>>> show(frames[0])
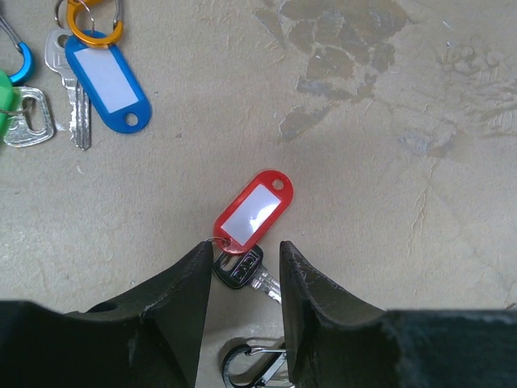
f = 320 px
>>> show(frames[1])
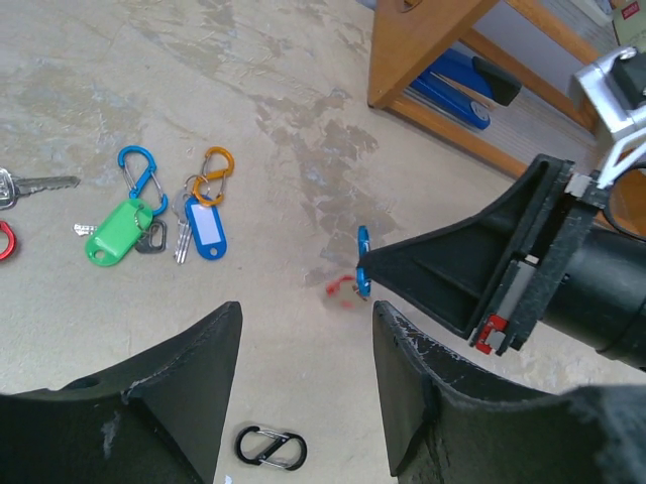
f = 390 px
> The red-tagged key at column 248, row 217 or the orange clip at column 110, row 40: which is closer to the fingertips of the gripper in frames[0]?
the red-tagged key
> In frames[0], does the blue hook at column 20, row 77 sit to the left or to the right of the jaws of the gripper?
left
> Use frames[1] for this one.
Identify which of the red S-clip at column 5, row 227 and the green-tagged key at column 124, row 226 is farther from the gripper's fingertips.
the red S-clip
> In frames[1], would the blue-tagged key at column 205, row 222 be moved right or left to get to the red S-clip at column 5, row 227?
left
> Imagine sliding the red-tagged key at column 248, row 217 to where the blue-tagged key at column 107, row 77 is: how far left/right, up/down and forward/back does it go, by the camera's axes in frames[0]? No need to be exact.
left: 63 mm, up: 64 mm and back: 15 mm
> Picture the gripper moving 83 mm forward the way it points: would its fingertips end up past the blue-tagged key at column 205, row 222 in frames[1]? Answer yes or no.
no
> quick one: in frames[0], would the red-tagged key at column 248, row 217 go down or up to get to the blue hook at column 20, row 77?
up
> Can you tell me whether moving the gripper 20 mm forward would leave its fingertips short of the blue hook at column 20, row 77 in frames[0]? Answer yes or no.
yes
